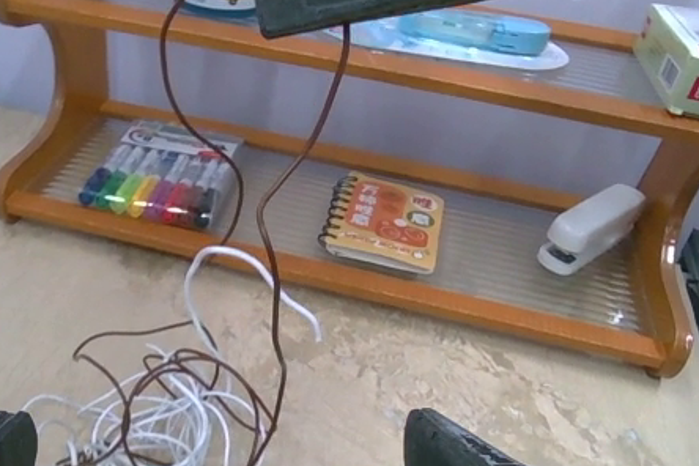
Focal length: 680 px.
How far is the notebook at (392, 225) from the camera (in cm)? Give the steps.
True span ≈ 8.5 cm
Endpoints: (329, 210), (439, 237)
Span in the image = √((439 - 329)² + (237 - 210)²) = 113 px
Distance from the camera = focal length · true span / span in the image = 680 · 8.5 / 113 = 51.2 cm
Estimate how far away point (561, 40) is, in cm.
47.6
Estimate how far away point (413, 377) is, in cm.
43.9
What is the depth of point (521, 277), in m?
0.50
